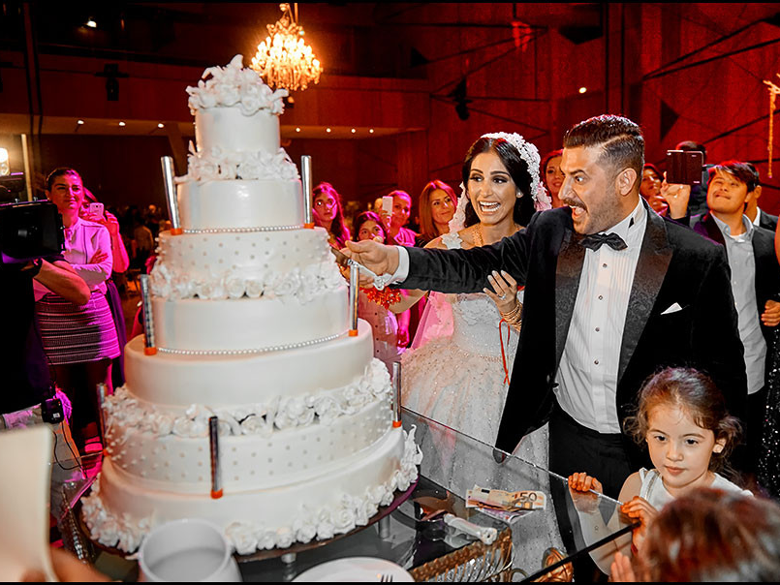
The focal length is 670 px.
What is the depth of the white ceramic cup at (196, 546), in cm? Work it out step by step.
Endpoints: (138, 561), (236, 561)
Real size ≈ 20.0 cm
Apparent size = 236 - 138 = 98 px
Distance from the camera = focal length × real size / apparent size = 670 × 20.0 / 98 = 136.7 cm
